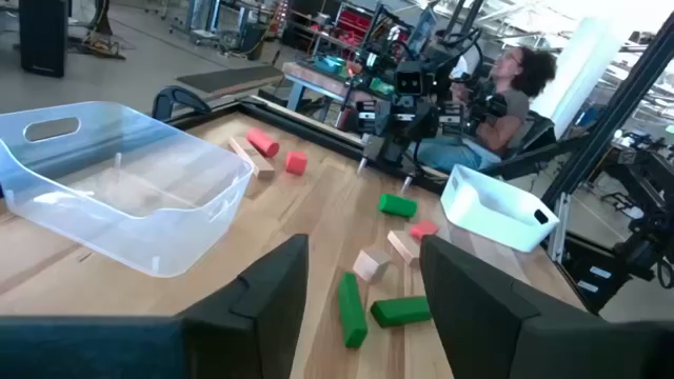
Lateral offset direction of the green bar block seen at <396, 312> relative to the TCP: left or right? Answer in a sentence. The lateral correction needed for the green bar block seen at <396, 312> is to the right.
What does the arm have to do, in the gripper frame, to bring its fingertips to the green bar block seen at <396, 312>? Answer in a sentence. In gripper coordinates, the offset from the fingertips to the green bar block seen at <396, 312> is 0.049 meters right, 0.185 meters down and 0.197 meters forward.
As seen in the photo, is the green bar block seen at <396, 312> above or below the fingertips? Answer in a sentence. The green bar block seen at <396, 312> appears below the fingertips in the photo.
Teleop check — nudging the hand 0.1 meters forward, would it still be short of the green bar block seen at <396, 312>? yes
